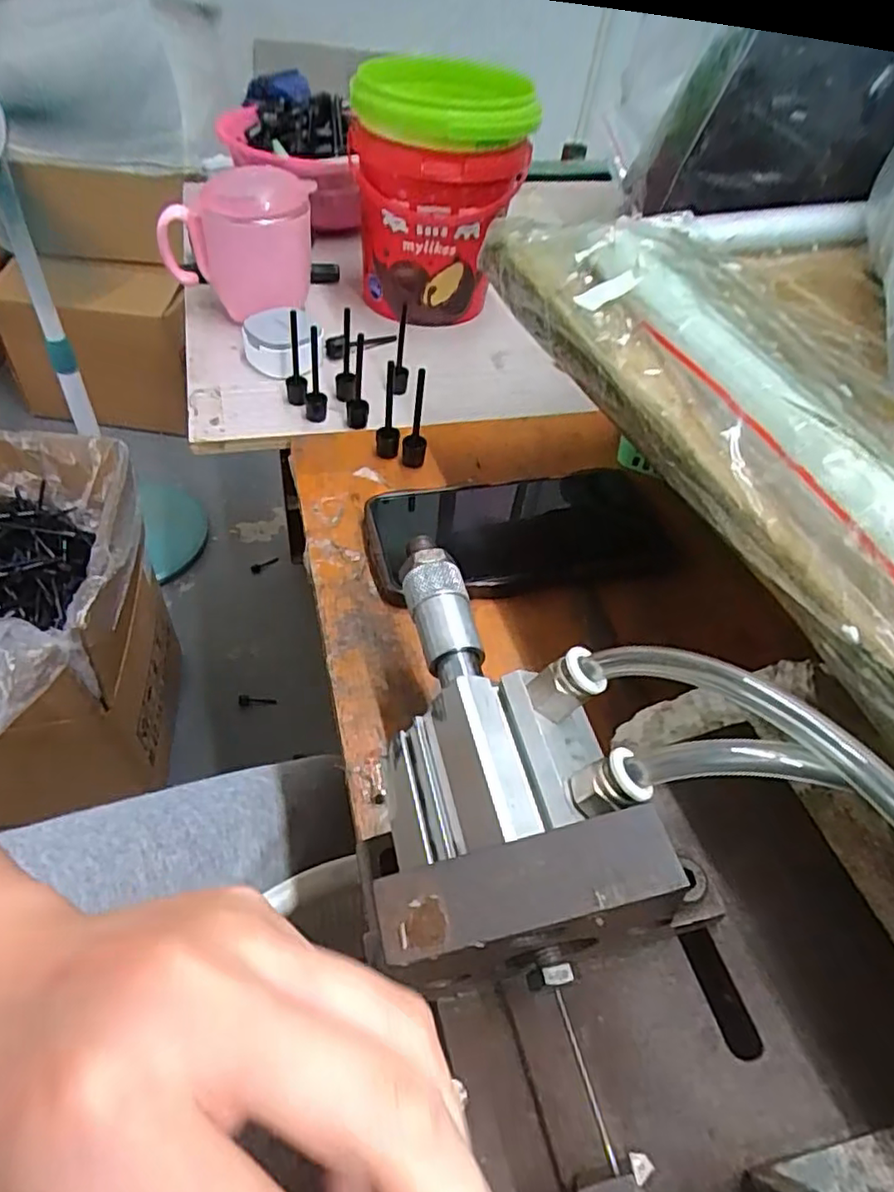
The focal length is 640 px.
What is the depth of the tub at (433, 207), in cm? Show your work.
Edge pixels: (442, 56), (442, 326)
Physical size ≈ 21.8 cm
Size in the image = 326 - 56 = 270 px
Distance from the camera = focal length * physical size / size in the image = 640 * 21.8 / 270 = 51.7 cm
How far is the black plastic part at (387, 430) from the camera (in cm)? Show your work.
Edge pixels: (389, 360), (389, 460)
Physical size ≈ 6.1 cm
Size in the image = 460 - 360 = 100 px
Distance from the camera = focal length * physical size / size in the image = 640 * 6.1 / 100 = 39.0 cm
